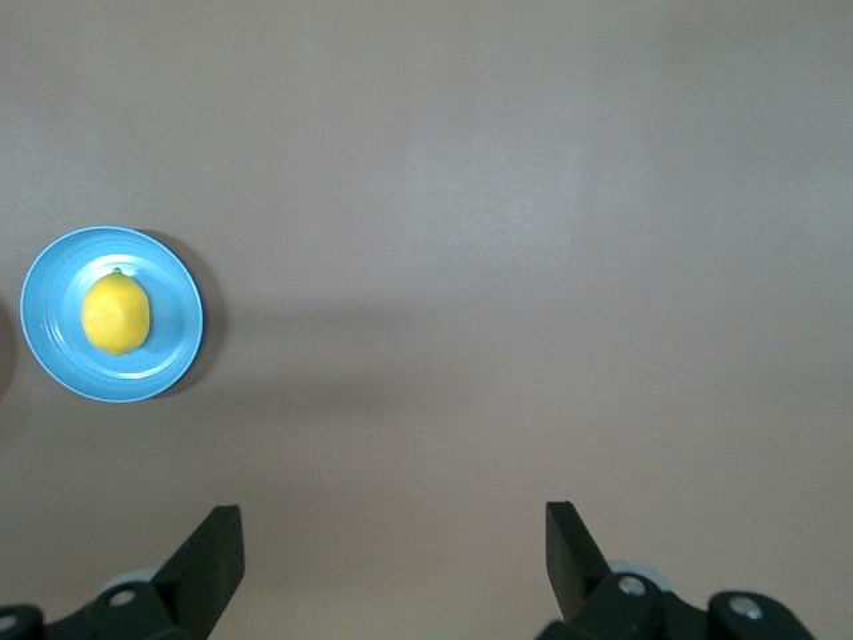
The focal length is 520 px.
1. narrower than 51 mm, the lemon at x=116, y=314?
[A] No [B] Yes
[A] No
2. What's the z-distance of the lemon at x=116, y=314 from the camera?
[A] 70 mm [B] 271 mm [C] 138 mm [D] 532 mm
[D] 532 mm
